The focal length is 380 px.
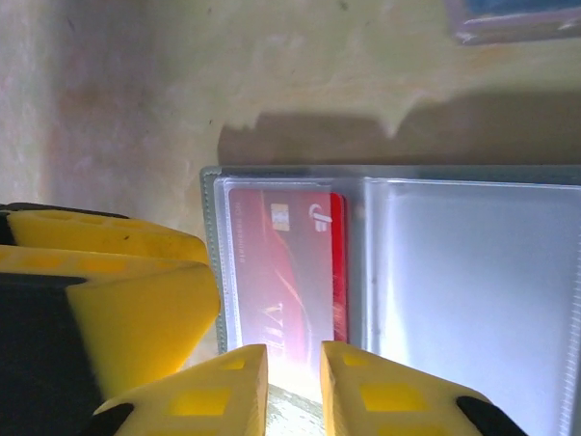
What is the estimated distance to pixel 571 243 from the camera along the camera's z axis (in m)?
0.097

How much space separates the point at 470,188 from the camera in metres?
0.108

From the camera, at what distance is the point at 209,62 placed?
0.551 feet

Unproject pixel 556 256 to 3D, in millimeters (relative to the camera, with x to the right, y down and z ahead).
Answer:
(70, 10, 99)

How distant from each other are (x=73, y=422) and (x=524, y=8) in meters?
0.142

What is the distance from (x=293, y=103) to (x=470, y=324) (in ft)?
0.327

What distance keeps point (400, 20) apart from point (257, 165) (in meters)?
0.078

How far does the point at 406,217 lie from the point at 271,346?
0.087m

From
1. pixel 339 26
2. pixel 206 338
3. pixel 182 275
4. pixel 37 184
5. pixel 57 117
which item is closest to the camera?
pixel 182 275

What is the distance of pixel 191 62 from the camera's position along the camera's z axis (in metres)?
0.175

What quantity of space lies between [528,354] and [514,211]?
4.2 centimetres

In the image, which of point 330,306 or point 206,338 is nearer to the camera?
point 330,306

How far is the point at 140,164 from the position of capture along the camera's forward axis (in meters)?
0.216

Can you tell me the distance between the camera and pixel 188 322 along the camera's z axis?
0.095 m

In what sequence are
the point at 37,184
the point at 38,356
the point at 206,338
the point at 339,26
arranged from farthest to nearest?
1. the point at 37,184
2. the point at 206,338
3. the point at 339,26
4. the point at 38,356

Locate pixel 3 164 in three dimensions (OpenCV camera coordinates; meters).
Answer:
(-0.269, -0.050, 0.345)

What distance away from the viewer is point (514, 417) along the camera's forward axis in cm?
11.4

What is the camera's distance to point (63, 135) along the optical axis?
10.41 inches

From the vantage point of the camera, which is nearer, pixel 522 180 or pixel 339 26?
pixel 522 180

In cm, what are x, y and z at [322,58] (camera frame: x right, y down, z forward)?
(1.2, -5.8, 13.5)

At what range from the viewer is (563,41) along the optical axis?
0.313 ft

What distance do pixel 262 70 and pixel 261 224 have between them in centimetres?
6.3
